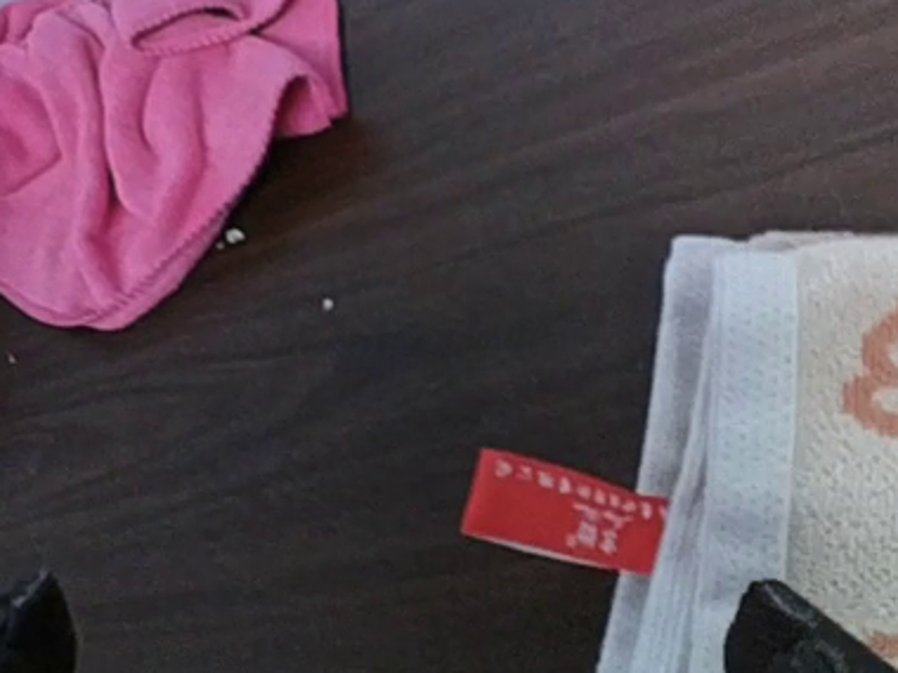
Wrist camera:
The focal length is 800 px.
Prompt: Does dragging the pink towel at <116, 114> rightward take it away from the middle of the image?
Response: No.

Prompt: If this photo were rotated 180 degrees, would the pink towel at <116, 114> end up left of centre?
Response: No.

